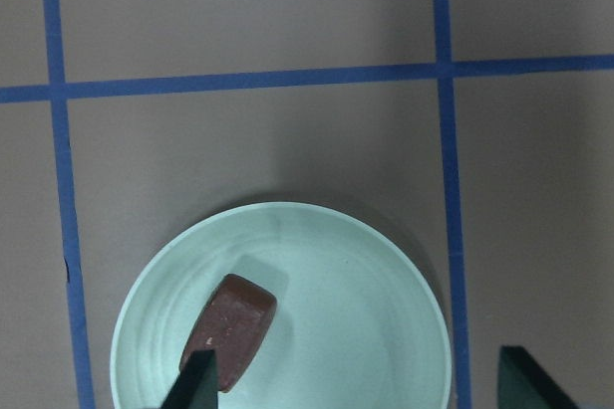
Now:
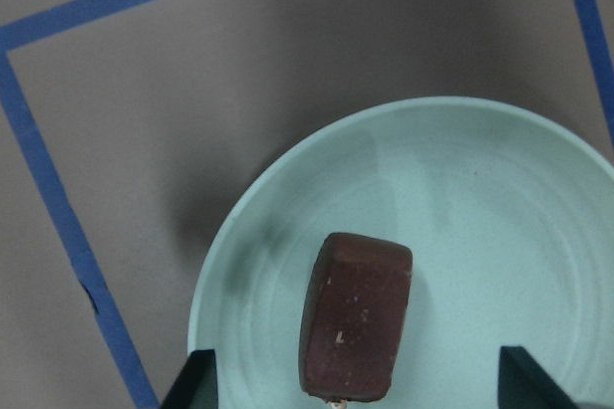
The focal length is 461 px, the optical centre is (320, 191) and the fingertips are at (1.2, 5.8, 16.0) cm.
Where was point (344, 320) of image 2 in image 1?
[215, 331]
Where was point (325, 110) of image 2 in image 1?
[259, 192]
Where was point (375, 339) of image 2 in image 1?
[232, 349]
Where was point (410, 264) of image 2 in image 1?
[274, 309]
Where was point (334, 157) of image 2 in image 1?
[251, 225]
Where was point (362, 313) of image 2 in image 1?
[227, 330]
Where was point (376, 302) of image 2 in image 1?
[239, 325]
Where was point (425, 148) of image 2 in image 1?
[315, 236]
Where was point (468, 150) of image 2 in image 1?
[344, 245]
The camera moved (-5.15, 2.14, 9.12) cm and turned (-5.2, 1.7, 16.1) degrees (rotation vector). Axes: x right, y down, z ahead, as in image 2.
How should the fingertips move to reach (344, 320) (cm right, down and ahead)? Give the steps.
In image 1: (215, 331)
Lens distortion: small
Corrected for the turn = (215, 331) rotated by (5.2, -1.7, -16.1) degrees = (240, 312)
Disparity in x = 240 - 344 = -104 px
Pixels from centre = 240 - 320 = -80 px
Depth = (focal length × move right - pixels from centre × move ahead) / disparity = (461 × (-5.15) - (-80) × 9.12) / (-104) = (-2374.15 - (-729.6)) / (-104) = -1644.55 / (-104) = 15.8 cm
Right of the camera = (x - centre x) × depth / focal length = (344 - 320) × 15.8 / 461 = 0.8 cm
Down from the camera = (y - centre y) × depth / focal length = (320 - 191) × 15.8 / 461 = 4.4 cm
Offset = (right, down, depth) - fingertips = (0.8, 4.4, 15.8) - (1.2, 5.8, 16.0) = (-0.4, -1.4, -0.2) cm
Between the fingers? maybe
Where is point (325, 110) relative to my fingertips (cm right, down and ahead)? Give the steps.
In image 1: (259, 192)
Lens distortion: small
Corrected for the turn = (259, 192) rotated by (5.2, -1.7, -16.1) degrees = (242, 169)
Disparity in x = 242 - 325 = -83 px
Pixels from centre = 242 - 320 = -78 px
Depth = (focal length × move right - pixels from centre × move ahead) / disparity = (461 × (-5.15) - (-78) × 9.12) / (-83) = (-2374.15 - (-711.36)) / (-83) = -1662.79 / (-83) = 20.0 cm
Right of the camera = (x - centre x) × depth / focal length = (325 - 320) × 20.0 / 461 = 0.2 cm
Down from the camera = (y - centre y) × depth / focal length = (110 - 191) × 20.0 / 461 = -3.5 cm
Offset = (right, down, depth) - fingertips = (0.2, -3.5, 20.0) - (1.2, 5.8, 16.0) = (-1.0, -9.3, 4.0) cm
Between the fingers? no
